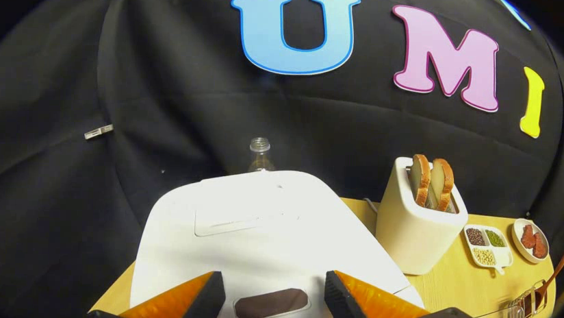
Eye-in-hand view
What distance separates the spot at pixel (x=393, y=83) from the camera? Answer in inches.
18.8 inches
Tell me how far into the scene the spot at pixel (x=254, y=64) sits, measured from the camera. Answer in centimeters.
52.9 centimeters
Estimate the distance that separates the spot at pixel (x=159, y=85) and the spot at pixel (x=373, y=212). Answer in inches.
29.5 inches
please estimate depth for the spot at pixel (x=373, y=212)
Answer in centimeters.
50.0 centimeters
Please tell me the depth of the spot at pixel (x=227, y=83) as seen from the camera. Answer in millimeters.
564 millimeters
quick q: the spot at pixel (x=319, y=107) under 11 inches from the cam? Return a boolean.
false
